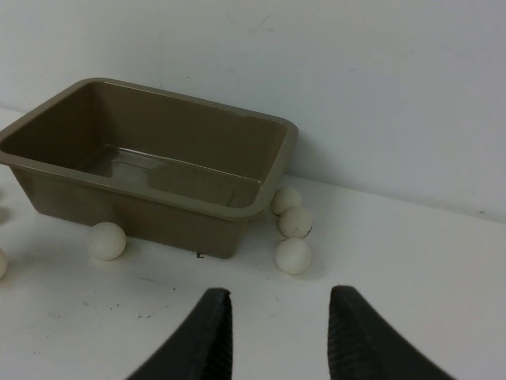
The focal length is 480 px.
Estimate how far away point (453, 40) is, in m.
0.545
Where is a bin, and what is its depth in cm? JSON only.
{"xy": [129, 187], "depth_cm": 48.0}
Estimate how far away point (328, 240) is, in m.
0.587
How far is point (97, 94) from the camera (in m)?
0.663
